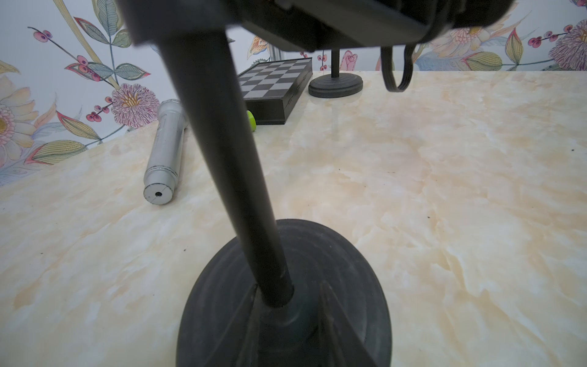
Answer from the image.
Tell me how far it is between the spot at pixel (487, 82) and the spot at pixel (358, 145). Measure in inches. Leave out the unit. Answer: 12.4
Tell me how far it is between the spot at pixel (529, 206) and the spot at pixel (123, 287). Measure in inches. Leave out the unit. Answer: 12.3
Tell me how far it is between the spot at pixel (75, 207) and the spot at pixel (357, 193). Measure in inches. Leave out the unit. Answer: 12.3
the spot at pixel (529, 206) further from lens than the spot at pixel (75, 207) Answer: no
